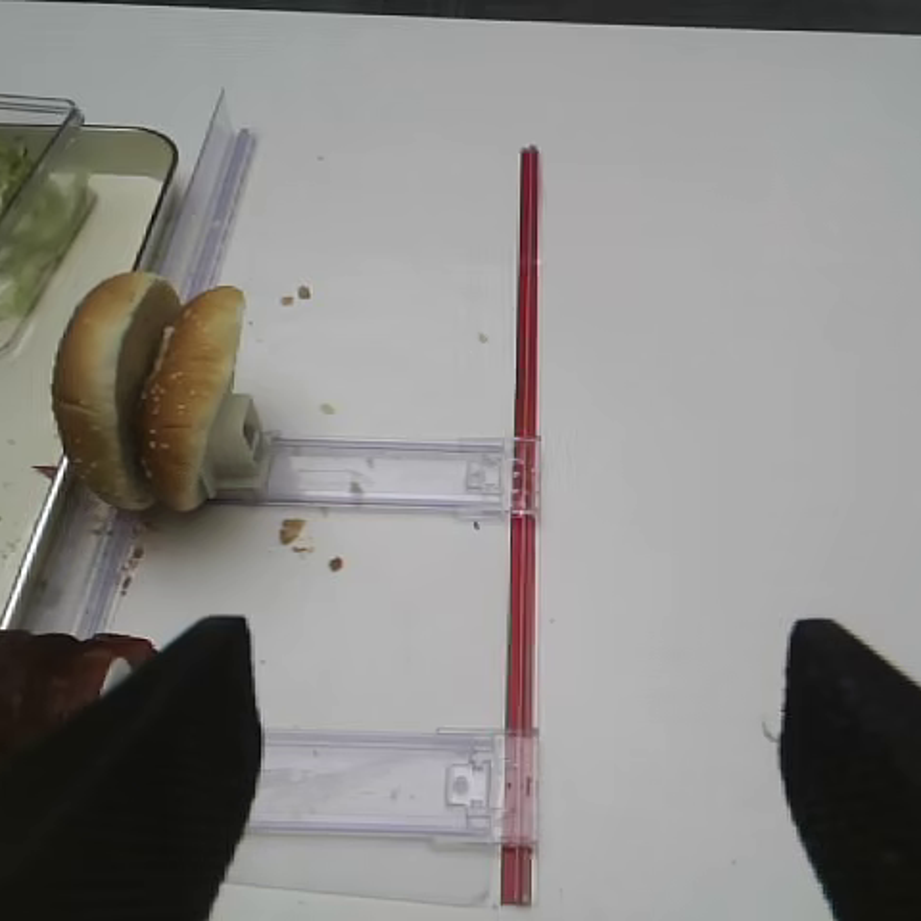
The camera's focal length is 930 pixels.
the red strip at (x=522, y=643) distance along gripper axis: 20.6 cm
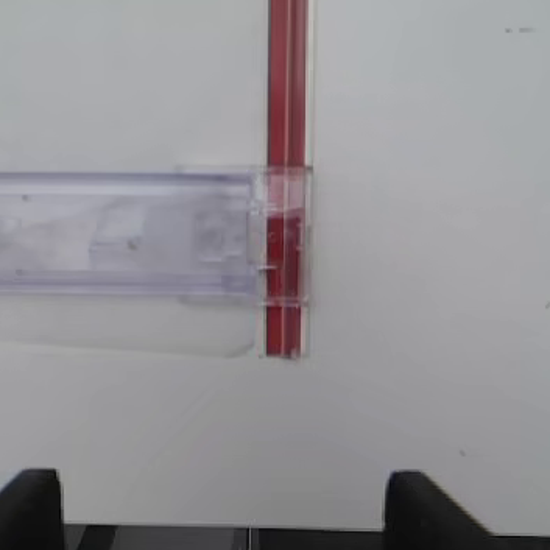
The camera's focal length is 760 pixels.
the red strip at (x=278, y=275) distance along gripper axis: 10.4 cm
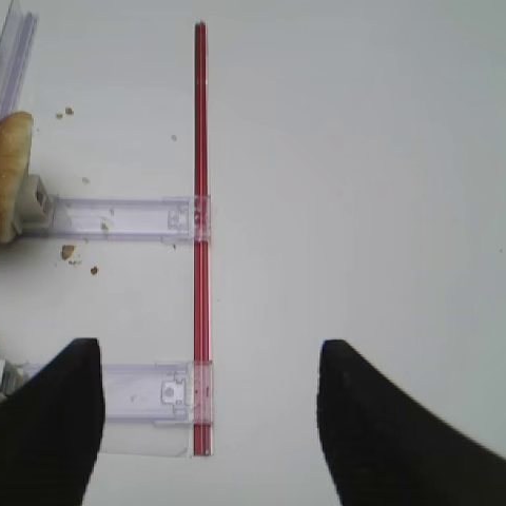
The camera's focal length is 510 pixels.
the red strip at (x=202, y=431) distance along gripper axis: 14.6 cm
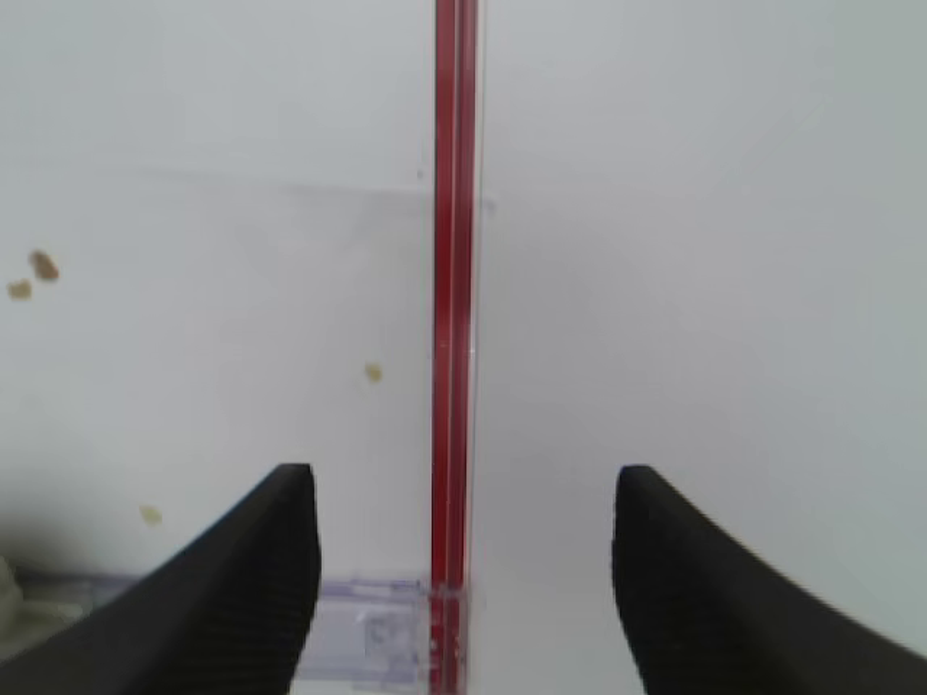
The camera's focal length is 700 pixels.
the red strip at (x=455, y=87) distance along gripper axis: 9.1 cm
